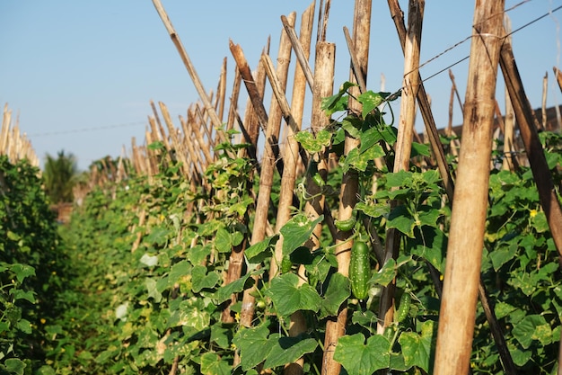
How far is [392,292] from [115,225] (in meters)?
9.82

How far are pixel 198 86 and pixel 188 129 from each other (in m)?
1.98

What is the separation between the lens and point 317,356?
3.01 metres

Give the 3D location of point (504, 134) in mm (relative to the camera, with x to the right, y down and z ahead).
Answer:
(1674, -396, 4879)

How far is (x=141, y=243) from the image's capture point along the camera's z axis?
27.9ft

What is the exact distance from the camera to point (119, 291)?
7707mm

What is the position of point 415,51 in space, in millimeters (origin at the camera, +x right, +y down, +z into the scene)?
(454, -459, 2209)

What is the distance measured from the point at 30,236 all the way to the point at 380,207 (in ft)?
24.1

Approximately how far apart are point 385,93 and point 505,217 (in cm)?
259

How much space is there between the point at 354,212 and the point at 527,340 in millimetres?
1628

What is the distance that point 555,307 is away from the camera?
356 centimetres

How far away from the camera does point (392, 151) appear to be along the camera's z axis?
2.46 m

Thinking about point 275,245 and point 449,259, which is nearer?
point 449,259

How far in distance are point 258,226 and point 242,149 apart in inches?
24.7

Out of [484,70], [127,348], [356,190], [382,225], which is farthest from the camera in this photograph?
[127,348]

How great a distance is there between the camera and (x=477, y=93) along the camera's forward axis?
1.79m

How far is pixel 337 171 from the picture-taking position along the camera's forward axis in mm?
8273

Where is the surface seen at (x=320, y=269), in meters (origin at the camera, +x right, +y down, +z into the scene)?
(0.15, 0.31, 2.52)

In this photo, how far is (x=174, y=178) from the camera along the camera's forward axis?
20.5ft

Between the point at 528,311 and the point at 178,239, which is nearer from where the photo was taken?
the point at 528,311

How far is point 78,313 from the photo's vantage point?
24.6ft

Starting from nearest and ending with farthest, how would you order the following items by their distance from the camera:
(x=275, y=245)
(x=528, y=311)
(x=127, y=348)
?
(x=275, y=245) → (x=528, y=311) → (x=127, y=348)

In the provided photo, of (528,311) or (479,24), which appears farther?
(528,311)
